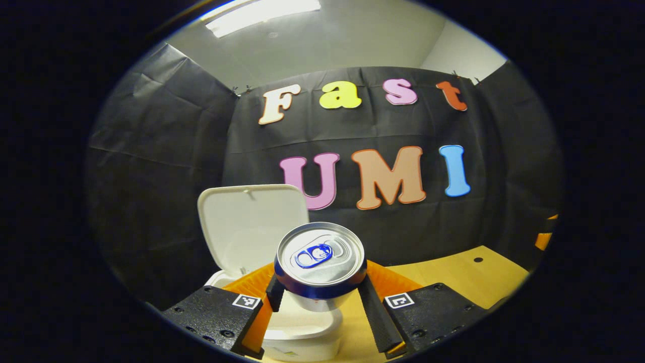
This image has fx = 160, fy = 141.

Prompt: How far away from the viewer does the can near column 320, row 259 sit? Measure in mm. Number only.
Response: 94

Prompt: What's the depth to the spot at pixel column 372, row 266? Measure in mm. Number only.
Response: 115

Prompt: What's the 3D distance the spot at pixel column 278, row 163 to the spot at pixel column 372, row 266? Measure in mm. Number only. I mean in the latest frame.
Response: 780

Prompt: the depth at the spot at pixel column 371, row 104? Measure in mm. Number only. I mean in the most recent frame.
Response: 718

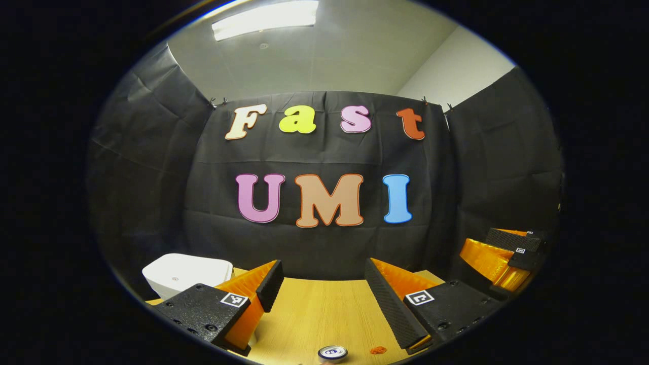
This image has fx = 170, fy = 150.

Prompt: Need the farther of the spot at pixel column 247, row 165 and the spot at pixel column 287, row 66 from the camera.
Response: spot at pixel column 287, row 66

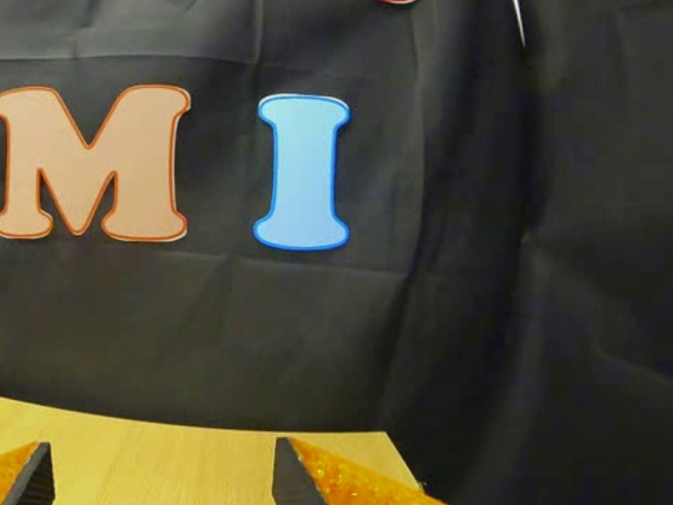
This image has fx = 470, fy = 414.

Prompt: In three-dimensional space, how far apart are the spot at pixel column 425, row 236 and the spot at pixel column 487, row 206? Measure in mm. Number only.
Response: 155

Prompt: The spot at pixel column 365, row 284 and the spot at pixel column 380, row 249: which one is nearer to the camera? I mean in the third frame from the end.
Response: spot at pixel column 365, row 284

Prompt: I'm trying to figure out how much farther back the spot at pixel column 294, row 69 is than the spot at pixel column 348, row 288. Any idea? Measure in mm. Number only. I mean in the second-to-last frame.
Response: 966

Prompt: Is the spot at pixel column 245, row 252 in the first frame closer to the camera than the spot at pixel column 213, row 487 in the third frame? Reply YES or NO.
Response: YES

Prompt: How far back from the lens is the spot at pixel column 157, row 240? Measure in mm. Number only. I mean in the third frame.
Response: 732

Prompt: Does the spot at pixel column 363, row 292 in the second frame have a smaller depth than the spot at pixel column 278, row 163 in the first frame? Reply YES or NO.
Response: YES

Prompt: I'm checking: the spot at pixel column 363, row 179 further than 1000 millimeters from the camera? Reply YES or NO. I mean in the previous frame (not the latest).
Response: NO

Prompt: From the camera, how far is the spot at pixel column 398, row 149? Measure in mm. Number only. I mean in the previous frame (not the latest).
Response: 786

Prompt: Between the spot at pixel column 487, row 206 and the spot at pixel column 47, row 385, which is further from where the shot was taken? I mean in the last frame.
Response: spot at pixel column 487, row 206

